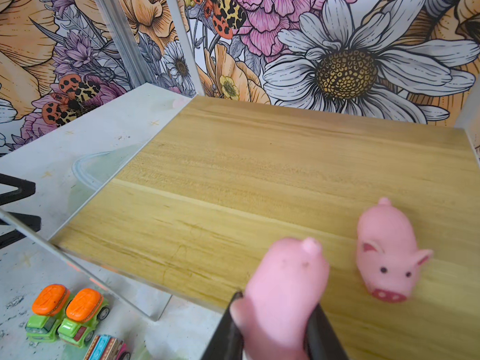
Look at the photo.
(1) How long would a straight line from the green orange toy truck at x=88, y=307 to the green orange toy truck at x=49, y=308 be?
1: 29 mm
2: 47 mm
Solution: 2
